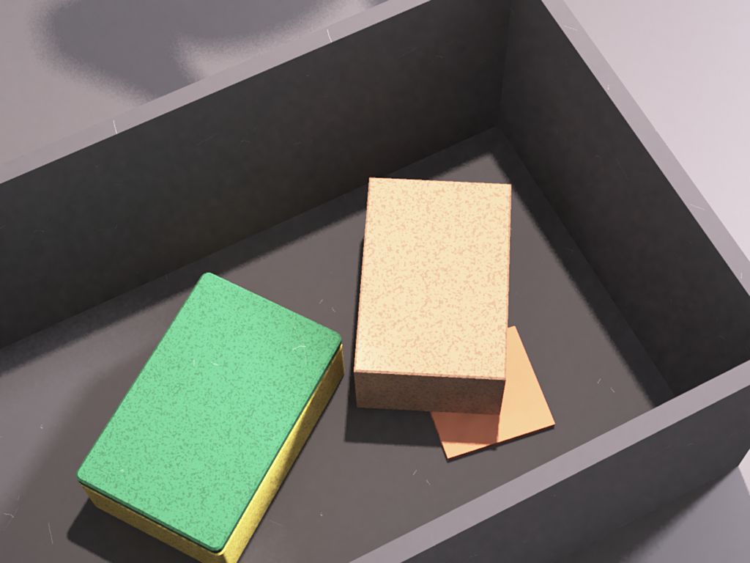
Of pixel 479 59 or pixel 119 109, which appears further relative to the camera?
pixel 119 109

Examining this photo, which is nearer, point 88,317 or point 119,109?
point 88,317

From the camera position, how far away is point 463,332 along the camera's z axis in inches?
21.88

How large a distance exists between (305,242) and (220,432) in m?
0.115

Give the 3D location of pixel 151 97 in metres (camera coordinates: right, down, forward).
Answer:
(-0.108, -0.089, 0.666)

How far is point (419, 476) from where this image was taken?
0.575m

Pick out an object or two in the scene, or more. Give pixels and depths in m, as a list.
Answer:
- box (433, 297): 0.563 m

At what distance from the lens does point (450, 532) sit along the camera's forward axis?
44.4cm

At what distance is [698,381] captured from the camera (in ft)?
1.828

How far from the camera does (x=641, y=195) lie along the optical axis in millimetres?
530

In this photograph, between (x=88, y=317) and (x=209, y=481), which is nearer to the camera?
(x=209, y=481)

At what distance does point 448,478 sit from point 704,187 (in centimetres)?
18.6

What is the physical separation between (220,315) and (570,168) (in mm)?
161

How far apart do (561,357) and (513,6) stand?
15.1 centimetres

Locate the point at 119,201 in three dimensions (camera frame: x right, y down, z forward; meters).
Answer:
(-0.102, -0.032, 0.553)

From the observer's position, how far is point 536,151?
2.026ft

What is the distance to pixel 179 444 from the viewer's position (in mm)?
544

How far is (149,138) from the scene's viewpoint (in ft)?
1.730
